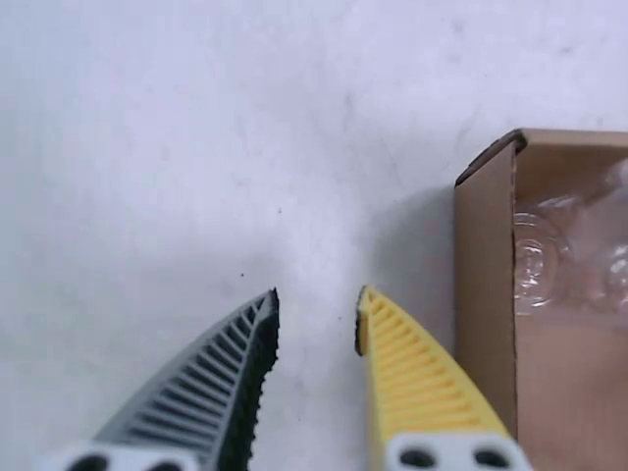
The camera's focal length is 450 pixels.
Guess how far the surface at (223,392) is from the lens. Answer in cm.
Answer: About 9.3 cm.
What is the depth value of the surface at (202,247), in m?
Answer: About 0.153 m.
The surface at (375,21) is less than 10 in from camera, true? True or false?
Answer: True.
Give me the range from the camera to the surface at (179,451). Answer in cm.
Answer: About 7.5 cm.
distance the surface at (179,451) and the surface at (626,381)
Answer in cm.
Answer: About 15.4 cm.
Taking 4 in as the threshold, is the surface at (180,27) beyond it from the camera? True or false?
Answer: True.
